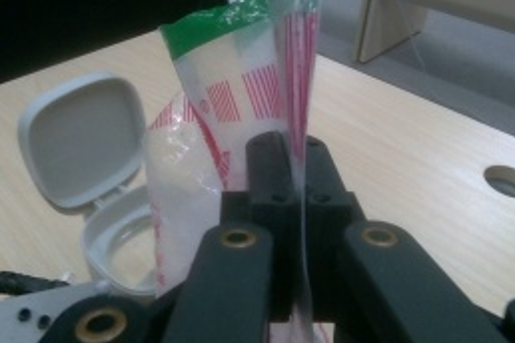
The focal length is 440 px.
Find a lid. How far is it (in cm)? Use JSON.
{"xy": [80, 122], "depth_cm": 24.4}
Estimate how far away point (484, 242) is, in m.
0.380
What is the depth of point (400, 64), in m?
1.996
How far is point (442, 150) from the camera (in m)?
0.480
